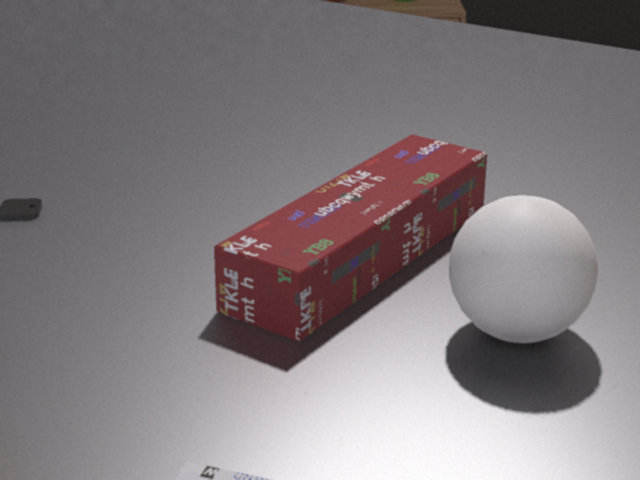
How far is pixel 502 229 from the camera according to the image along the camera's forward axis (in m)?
0.529

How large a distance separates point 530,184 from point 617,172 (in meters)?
0.059

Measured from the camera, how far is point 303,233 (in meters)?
0.580

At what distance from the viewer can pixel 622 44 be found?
3.667 m

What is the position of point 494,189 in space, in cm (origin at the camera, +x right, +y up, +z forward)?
(10.3, 3.0, 71.9)

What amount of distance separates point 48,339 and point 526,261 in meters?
0.220

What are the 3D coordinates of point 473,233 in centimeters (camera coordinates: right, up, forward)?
(6.8, 0.3, 53.8)

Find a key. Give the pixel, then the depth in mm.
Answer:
(20, 209), 681 mm

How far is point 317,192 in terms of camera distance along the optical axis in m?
0.624

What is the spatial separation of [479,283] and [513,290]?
0.016m

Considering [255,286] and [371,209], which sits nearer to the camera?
[255,286]

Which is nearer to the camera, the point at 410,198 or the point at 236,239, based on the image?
the point at 236,239

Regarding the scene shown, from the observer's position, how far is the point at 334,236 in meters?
0.577

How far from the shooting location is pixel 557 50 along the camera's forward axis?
3.174 feet

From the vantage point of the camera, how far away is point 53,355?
548 millimetres

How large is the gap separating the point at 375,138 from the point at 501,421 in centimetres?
32.4

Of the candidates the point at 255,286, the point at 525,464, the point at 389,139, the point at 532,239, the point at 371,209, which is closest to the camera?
the point at 525,464

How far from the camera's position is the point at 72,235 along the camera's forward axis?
65.9 cm
